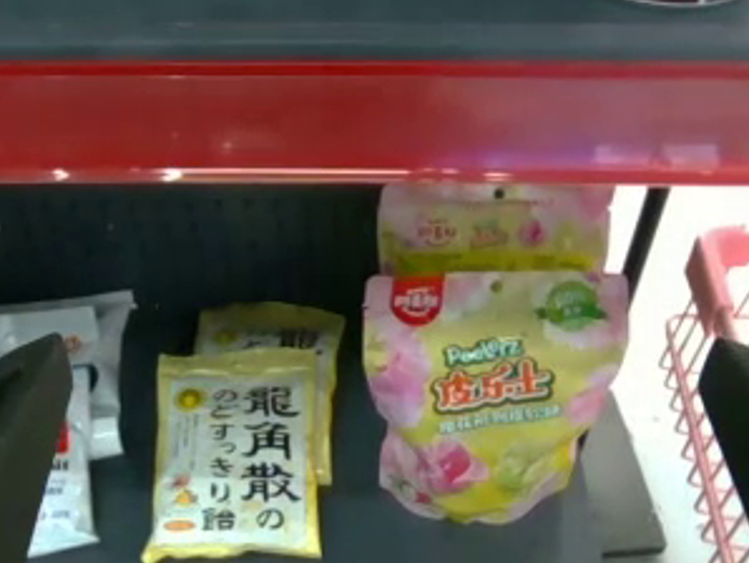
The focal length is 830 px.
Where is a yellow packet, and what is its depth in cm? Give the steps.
Position in the image: (235, 471)
Edges: (156, 458), (309, 454)
Size in pixels = √((309 − 156)² + (458 − 454)²) = 153 px
Actual size ≈ 11.9 cm
Depth = focal length × actual size / size in pixels = 830 × 11.9 / 153 = 64.6 cm
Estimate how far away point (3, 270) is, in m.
0.74
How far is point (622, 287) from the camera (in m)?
0.53
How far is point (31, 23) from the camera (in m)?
0.28
